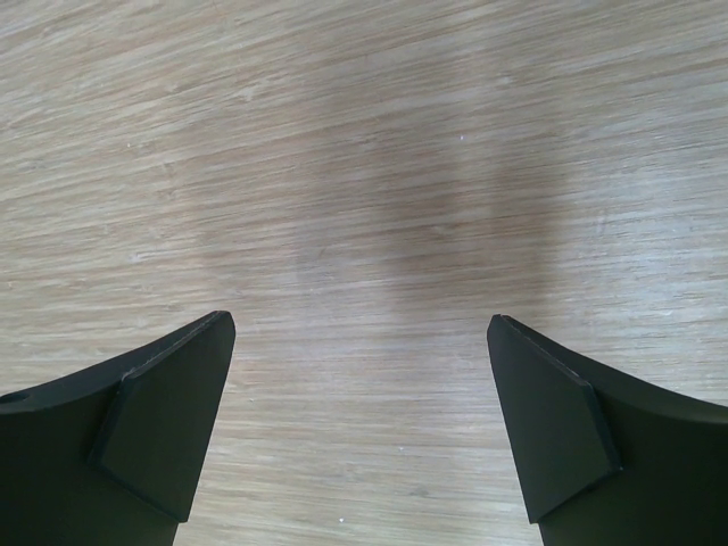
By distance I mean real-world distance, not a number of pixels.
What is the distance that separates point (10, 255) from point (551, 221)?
290mm

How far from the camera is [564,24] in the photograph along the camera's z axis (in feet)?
0.48

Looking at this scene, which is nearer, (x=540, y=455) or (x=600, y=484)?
(x=600, y=484)

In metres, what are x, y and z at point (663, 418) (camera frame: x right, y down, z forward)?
(0.043, 0.021, 0.064)

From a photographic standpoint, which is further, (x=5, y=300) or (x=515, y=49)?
(x=5, y=300)

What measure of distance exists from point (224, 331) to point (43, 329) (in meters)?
0.19

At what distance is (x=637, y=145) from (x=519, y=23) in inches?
2.25

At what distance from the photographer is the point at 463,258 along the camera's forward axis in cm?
17.6

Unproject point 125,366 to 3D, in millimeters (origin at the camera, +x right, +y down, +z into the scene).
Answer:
(-51, 20, 94)

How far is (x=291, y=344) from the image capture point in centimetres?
21.2

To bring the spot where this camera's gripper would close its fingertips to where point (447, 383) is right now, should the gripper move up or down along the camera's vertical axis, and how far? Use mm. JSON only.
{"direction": "down", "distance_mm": 30}

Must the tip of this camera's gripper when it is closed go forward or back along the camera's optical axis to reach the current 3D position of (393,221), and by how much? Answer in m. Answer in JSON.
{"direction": "forward", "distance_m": 0.032}

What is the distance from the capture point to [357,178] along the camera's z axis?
18.1cm

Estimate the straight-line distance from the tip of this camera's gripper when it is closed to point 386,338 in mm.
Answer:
49

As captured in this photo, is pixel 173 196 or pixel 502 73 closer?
pixel 502 73

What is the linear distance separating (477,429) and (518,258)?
7.8 centimetres

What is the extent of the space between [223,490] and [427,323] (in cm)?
16.2

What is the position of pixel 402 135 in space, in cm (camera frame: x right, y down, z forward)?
(1.4, -5.3, 17.1)

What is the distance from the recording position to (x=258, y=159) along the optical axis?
19.2 cm

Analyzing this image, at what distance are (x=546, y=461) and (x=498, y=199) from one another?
0.10m

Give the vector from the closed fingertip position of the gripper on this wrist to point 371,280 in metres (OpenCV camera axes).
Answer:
(0.005, -0.015, 0.041)

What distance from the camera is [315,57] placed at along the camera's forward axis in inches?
6.84

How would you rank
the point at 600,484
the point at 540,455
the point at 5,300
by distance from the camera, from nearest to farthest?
the point at 600,484 → the point at 540,455 → the point at 5,300

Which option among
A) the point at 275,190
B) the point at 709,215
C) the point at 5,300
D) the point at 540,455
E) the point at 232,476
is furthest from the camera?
the point at 5,300

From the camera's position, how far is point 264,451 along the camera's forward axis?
0.23m

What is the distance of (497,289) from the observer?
17.5 cm

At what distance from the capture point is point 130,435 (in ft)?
0.28
